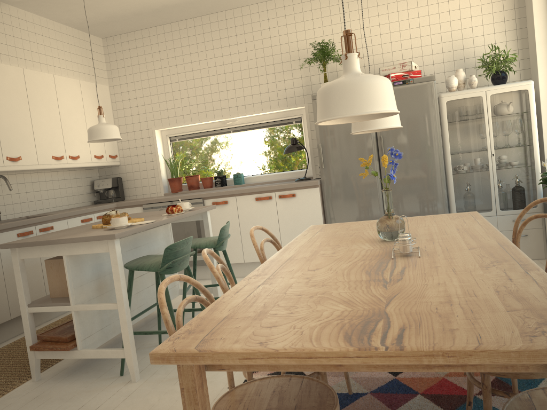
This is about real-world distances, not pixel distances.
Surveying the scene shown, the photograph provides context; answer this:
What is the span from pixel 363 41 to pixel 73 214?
11.1ft

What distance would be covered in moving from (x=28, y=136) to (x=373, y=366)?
4.34 m

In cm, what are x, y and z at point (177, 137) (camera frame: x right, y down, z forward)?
(-117, -78, 577)

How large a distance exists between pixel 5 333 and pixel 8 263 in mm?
560

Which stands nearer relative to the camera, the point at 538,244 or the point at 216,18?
the point at 538,244

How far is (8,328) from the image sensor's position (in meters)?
3.81

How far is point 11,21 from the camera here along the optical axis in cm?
438

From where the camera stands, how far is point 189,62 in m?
5.43

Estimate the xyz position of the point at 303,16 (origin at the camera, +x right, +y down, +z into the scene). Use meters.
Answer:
(0.31, -1.96, 5.03)

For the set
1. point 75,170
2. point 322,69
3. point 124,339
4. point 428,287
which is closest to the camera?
point 428,287

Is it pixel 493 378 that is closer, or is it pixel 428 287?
pixel 428 287

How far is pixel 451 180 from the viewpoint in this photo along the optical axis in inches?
172

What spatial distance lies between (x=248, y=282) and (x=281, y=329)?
1.60 ft

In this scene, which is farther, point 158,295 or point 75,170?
point 75,170

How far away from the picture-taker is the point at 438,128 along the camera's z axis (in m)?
4.30

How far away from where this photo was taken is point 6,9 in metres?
4.33

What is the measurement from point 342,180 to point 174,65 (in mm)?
2443

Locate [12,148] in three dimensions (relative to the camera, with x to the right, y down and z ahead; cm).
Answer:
(-234, -48, 423)

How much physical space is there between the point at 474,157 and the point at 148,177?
143 inches

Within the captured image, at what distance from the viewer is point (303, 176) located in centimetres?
536

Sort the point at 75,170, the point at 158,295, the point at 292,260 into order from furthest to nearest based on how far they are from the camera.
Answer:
1. the point at 75,170
2. the point at 292,260
3. the point at 158,295

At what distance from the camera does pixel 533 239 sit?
423cm

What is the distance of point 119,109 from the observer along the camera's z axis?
5.74m
